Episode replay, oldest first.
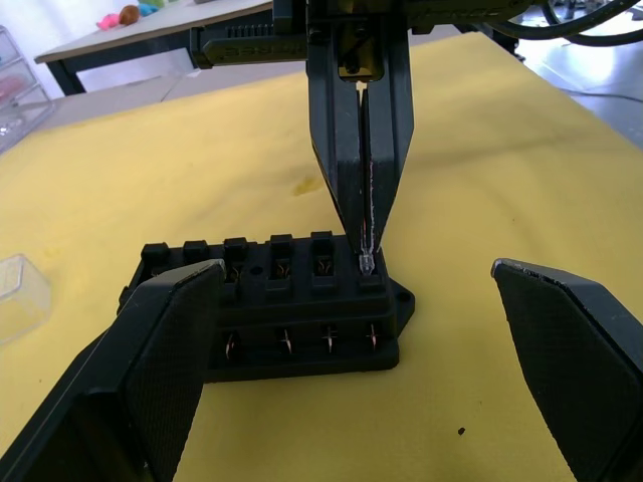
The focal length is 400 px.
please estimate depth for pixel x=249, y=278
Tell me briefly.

Maybe 5.1 inches.

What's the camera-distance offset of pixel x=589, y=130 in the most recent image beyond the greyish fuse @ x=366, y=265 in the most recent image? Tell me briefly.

Approximately 3.4 inches.

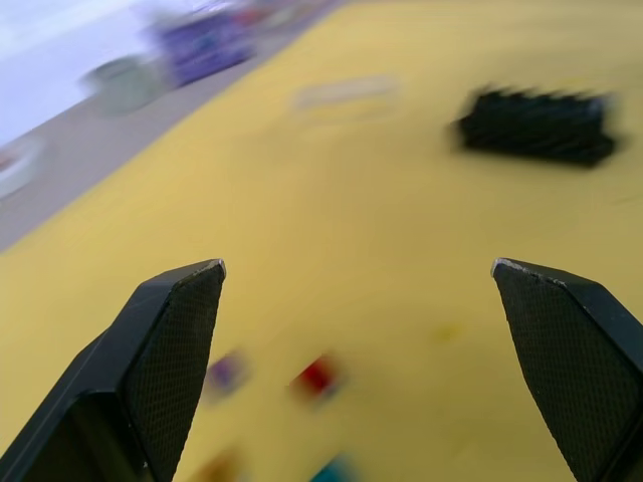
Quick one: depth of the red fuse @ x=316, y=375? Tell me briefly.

It's 7.2 inches away.

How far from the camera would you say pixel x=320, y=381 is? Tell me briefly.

Estimated at 7.1 inches.

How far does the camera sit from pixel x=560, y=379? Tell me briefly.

2.9 inches from the camera.

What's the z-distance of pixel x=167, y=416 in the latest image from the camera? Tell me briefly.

Pixel x=167, y=416 in the latest image sits about 2.7 inches away.

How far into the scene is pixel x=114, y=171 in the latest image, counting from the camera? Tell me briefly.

It's 14.9 inches away.

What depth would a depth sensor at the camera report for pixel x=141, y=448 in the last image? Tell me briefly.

It's 2.4 inches away.

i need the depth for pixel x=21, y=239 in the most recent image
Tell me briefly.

12.9 inches.

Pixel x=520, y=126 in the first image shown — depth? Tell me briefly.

Roughly 8.8 inches.

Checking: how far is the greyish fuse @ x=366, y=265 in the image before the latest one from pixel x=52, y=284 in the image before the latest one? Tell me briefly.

I get 6.7 inches.

